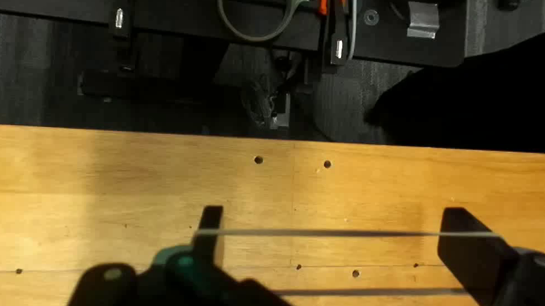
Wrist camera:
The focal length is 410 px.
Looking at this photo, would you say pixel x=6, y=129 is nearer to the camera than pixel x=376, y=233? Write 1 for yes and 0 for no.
1
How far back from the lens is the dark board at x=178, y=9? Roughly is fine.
49 cm
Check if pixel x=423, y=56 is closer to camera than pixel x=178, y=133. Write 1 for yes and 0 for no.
1
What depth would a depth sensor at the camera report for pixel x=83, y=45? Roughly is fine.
115 cm
